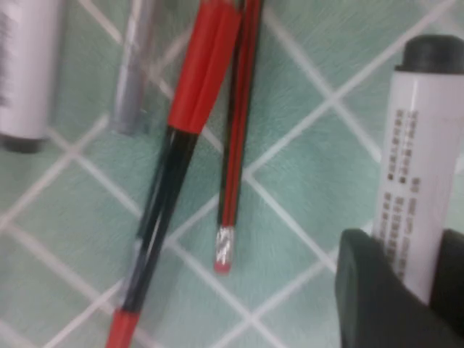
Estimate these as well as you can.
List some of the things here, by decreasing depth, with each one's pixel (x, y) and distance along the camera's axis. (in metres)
1. red and black pen: [243, 64], 0.143 m
2. red and black pen: [209, 52], 0.136 m

